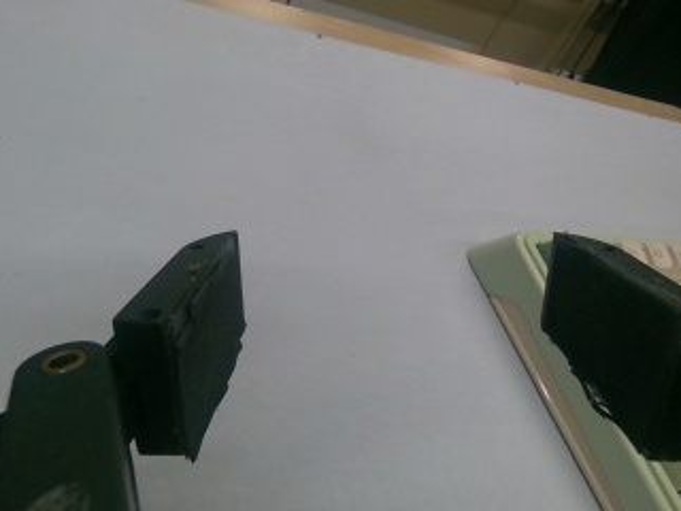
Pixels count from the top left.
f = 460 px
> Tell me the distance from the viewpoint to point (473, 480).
Maybe 0.153 metres.
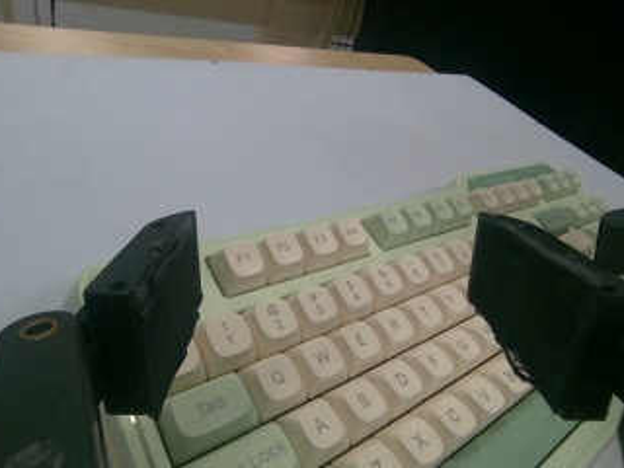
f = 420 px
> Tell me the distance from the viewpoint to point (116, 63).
Maybe 0.320 metres.
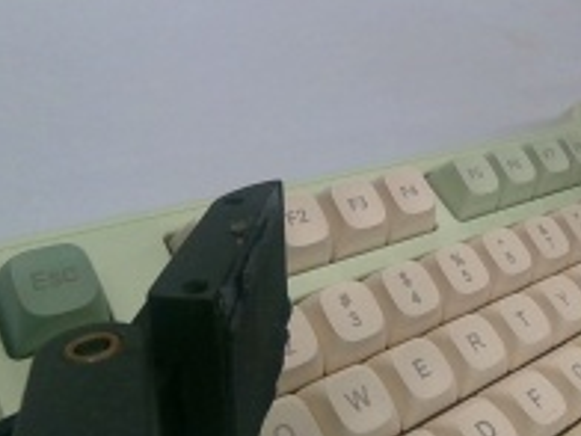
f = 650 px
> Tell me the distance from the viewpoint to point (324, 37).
Maybe 0.307 metres.
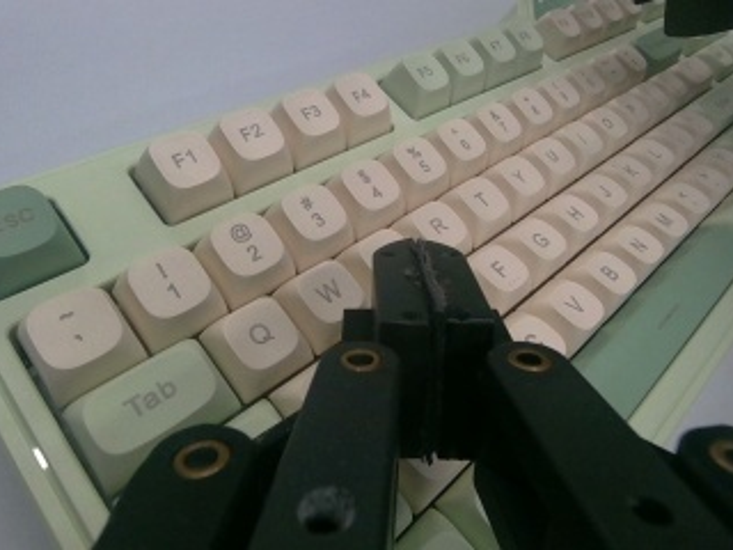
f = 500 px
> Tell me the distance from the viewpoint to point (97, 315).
Maybe 0.093 metres.
